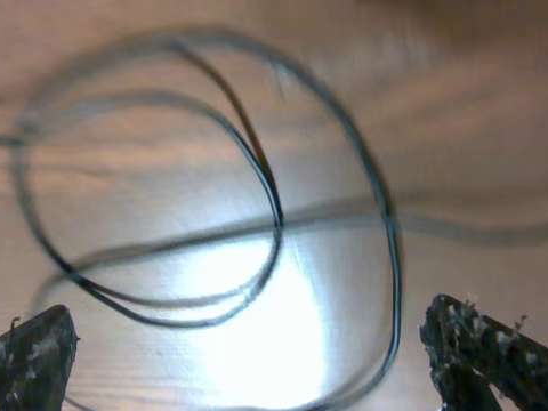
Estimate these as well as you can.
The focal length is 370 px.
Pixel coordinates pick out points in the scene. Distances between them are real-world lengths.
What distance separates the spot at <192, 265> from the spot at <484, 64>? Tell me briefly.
~197 millimeters
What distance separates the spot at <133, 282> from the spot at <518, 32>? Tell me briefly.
~260 millimeters
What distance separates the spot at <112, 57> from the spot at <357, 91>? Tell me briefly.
~140 millimeters
